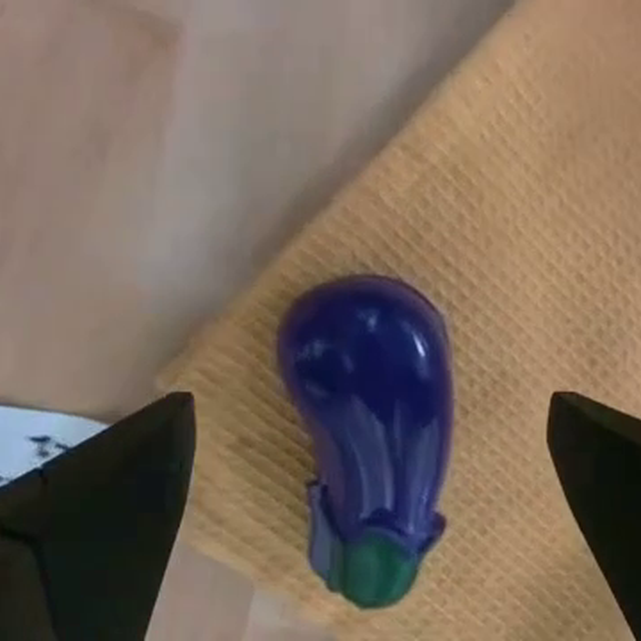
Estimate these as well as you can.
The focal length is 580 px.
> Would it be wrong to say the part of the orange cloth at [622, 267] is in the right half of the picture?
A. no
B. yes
A. no
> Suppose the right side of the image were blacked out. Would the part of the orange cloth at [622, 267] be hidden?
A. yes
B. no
A. yes
